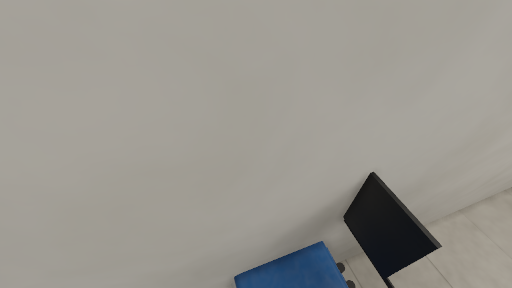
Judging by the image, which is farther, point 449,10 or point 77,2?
point 449,10

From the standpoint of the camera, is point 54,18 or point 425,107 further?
point 425,107

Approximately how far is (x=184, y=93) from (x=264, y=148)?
18.1 cm

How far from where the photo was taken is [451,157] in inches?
31.84

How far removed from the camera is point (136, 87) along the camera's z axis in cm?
24.4

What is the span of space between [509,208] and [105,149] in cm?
302.7

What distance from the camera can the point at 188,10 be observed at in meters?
0.210

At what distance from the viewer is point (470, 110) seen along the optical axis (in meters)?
0.583

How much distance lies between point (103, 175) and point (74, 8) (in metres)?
0.220

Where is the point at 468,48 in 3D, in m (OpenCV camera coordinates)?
(0.397, -0.178, 0.397)

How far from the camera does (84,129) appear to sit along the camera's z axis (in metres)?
0.257

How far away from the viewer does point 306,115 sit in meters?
0.373

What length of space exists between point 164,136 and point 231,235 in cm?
42.2

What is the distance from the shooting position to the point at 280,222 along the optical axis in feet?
2.216

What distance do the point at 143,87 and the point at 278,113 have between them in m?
0.196

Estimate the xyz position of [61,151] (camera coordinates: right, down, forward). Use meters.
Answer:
(-0.243, 0.009, 0.266)

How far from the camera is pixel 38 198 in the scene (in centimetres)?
30.3

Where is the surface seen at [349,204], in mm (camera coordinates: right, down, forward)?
(344, 223, 783)

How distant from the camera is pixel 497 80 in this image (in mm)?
519

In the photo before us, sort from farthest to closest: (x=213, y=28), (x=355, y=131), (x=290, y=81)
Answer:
(x=355, y=131)
(x=290, y=81)
(x=213, y=28)

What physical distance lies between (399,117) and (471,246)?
6.741 feet

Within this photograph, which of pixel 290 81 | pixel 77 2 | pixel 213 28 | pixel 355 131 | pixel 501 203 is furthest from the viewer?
pixel 501 203

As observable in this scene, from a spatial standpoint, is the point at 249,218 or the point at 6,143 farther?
the point at 249,218
